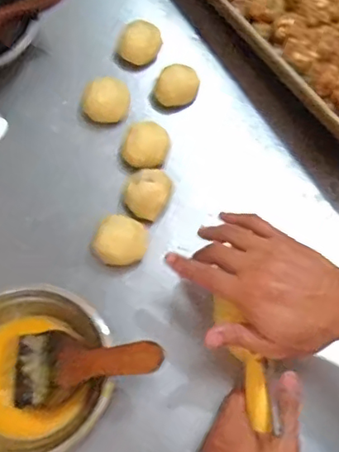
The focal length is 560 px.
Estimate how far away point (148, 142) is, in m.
0.660
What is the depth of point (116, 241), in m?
0.615
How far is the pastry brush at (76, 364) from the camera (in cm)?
54.5
